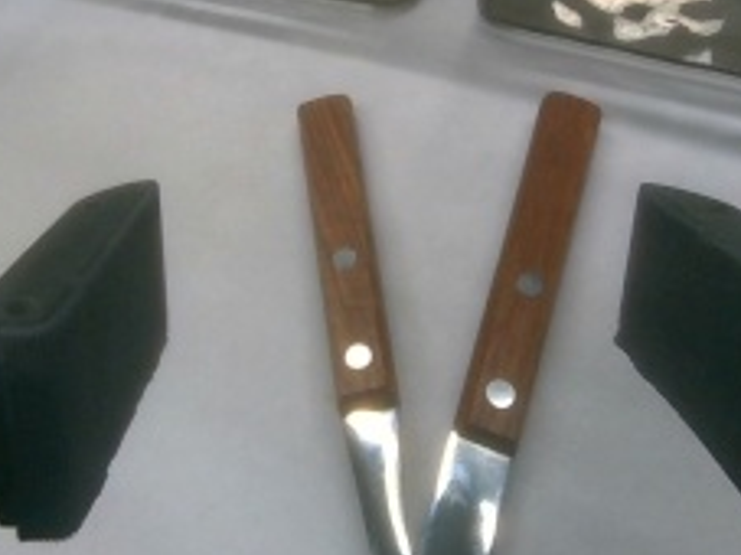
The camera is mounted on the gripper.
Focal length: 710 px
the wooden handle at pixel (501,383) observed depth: 14.8 centimeters
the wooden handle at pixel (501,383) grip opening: 1.4 centimeters
